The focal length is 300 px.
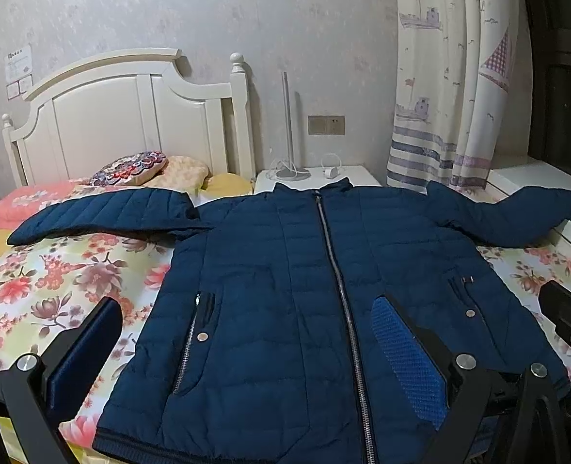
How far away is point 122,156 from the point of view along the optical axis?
134.5 centimetres

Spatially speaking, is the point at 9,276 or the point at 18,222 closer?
the point at 9,276

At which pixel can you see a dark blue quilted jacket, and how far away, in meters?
(293, 306), 0.370 meters

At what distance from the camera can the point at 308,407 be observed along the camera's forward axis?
24.7 centimetres

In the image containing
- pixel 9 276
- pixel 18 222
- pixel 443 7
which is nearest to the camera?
pixel 9 276

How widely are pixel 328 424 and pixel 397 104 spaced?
116.4cm

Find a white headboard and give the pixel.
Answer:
(130, 122)

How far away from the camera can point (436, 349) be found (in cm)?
7.7

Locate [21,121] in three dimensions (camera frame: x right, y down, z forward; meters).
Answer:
(-1.638, -0.682, 1.229)

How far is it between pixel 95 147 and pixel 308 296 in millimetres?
1486

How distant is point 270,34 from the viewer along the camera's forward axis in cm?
112.4

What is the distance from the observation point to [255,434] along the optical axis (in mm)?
222

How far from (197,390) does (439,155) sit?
102.9cm

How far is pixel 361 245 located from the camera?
485 mm

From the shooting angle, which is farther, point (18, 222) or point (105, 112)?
point (105, 112)

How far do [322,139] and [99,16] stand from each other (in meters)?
1.336

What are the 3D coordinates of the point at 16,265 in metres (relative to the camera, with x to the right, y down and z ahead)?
(-0.492, 0.073, 0.384)

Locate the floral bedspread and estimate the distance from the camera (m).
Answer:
(42, 282), 0.366 m

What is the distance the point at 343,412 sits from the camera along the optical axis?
0.240 metres

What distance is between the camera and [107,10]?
0.993 meters
